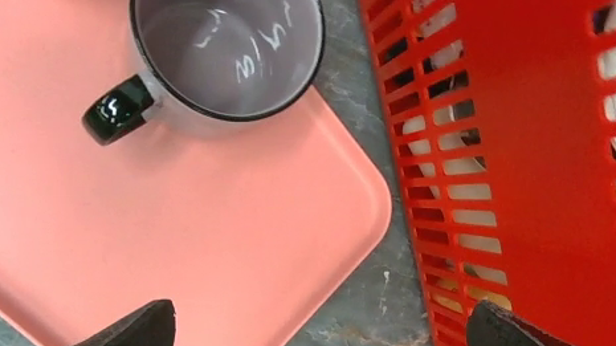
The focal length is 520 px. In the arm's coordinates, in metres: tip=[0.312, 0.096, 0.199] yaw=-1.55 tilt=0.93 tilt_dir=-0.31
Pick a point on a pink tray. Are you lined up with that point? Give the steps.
Pink tray: at (65, 230)
Going straight down, the gripper lands at: (199, 273)
Gap right in the picture ~ -0.074 m
Gap up in the picture ~ 0.027 m
Picture right, in the arm's axes = (cos(yaw), sin(yaw)) = (cos(-1.55), sin(-1.55)) = (0.021, -1.000)
Picture up, in the arm's axes = (-sin(yaw), cos(yaw)) = (1.000, 0.021)
Move = gap right * picture right + gap up * picture up = -0.074 * (0.021, -1.000) + 0.027 * (1.000, 0.021) = (0.025, 0.075) m
Target = tip + move = (0.312, 0.096) + (0.025, 0.075) = (0.337, 0.171) m
Length of the move = sqrt(0.025**2 + 0.075**2) = 0.079 m
Lined up (within 0.02 m)? 0.079 >= 0.02, so no
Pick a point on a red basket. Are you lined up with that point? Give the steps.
Red basket: at (518, 212)
Going straight down, the gripper lands at: (199, 273)
Gap right in the picture ~ 0.131 m
Gap up in the picture ~ 0.032 m
Picture right, in the arm's axes = (cos(yaw), sin(yaw)) = (cos(-1.55), sin(-1.55)) = (0.021, -1.000)
Picture up, in the arm's axes = (-sin(yaw), cos(yaw)) = (1.000, 0.021)
Move = gap right * picture right + gap up * picture up = 0.131 * (0.021, -1.000) + 0.032 * (1.000, 0.021) = (0.035, -0.130) m
Target = tip + move = (0.312, 0.096) + (0.035, -0.130) = (0.347, -0.034) m
Length of the move = sqrt(0.035**2 + (-0.130)**2) = 0.135 m
Lined up (within 0.02 m)? 0.135 >= 0.02, so no
